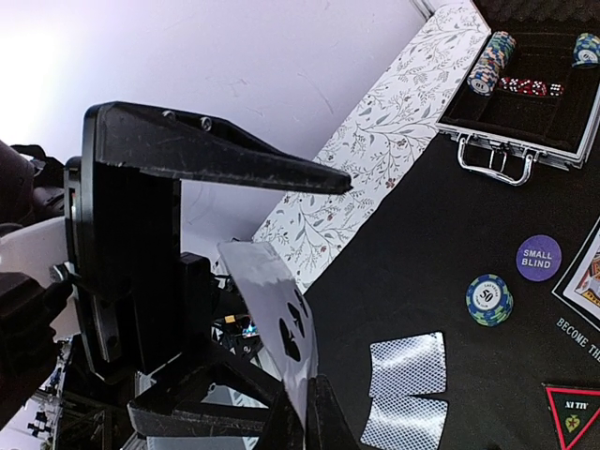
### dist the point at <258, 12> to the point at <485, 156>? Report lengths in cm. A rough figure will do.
50 cm

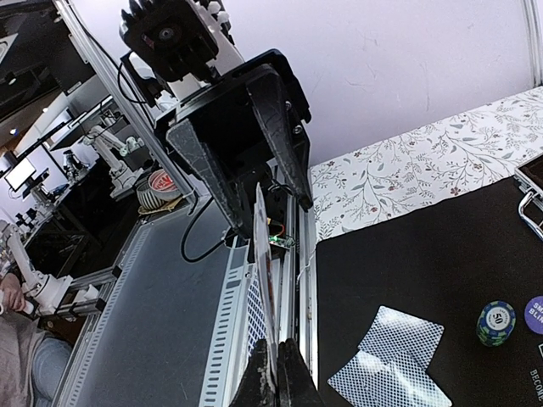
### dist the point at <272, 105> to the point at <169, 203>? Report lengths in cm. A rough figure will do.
76 cm

